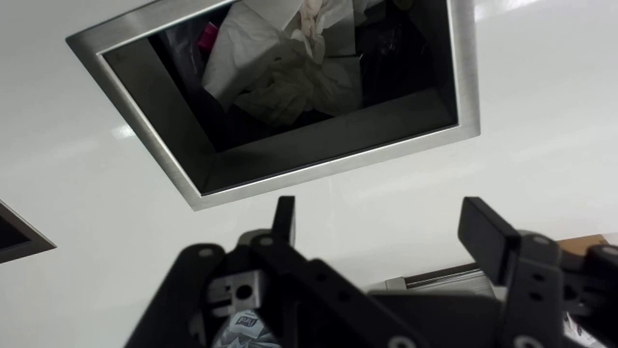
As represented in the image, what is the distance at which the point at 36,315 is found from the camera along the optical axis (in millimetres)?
521

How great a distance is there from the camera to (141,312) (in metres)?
0.513

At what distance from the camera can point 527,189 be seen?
0.360 m

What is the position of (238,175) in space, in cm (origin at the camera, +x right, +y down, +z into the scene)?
(-7.5, 0.0, 36.8)

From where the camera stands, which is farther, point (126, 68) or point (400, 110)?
point (400, 110)

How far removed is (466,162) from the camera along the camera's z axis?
1.111 ft

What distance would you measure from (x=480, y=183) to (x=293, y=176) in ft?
0.615

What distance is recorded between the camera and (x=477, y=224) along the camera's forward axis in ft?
0.479

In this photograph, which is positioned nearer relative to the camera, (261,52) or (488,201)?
(488,201)

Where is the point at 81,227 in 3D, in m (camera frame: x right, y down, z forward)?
(-0.258, 0.059, 0.400)

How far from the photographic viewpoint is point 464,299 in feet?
0.308

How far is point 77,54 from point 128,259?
26.1cm

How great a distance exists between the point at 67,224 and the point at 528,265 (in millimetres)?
447

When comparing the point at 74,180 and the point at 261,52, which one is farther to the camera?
the point at 261,52

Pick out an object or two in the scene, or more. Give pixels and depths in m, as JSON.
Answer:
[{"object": "crumpled paper", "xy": [299, 82], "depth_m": 0.512}]

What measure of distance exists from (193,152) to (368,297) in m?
0.315

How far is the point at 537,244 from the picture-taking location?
0.116 m

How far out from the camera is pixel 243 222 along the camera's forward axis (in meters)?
0.394
